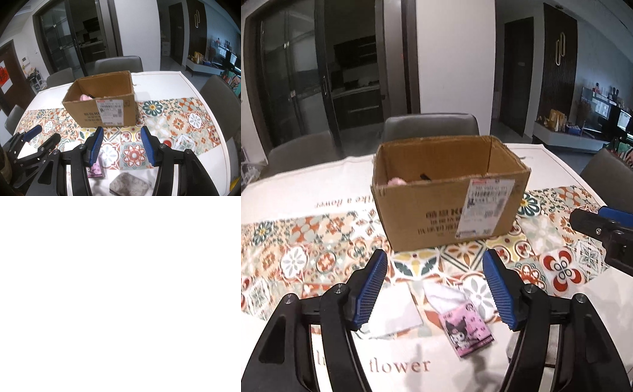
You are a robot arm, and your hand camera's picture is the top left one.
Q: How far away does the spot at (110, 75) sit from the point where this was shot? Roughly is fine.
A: 34cm
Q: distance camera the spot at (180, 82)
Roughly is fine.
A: 49cm
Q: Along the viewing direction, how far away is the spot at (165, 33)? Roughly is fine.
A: 236cm
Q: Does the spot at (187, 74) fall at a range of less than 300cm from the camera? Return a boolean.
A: True
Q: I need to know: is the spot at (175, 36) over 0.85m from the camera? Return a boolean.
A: True
